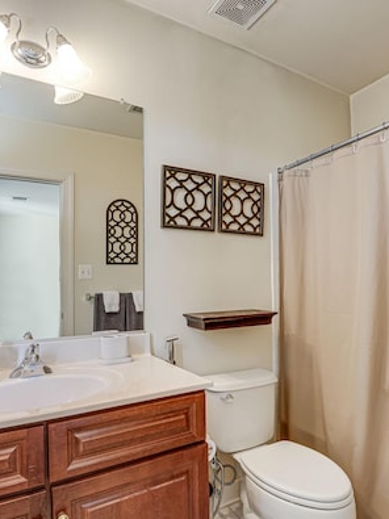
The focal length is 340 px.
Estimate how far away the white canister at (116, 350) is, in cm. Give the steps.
Endpoints: (99, 348), (128, 348)
Actual span ≈ 11.9 cm
Span in pixels = 128 − 99 = 29 px
Distance from the camera = focal length × actual span / span in pixels = 340 × 11.9 / 29 = 139.5 cm
